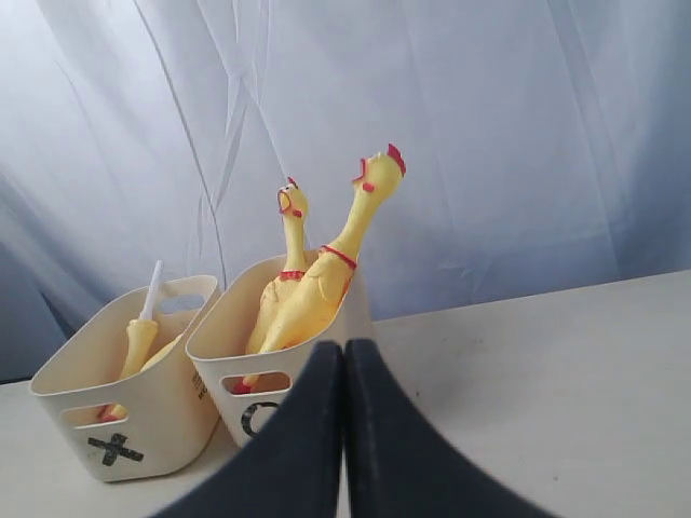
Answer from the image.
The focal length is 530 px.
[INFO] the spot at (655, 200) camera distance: 78.9 cm
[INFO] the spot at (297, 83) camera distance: 81.1 cm
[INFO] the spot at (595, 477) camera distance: 47.8 cm
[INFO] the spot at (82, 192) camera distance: 97.9 cm
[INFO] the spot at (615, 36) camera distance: 70.5 cm
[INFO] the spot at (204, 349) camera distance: 62.3 cm
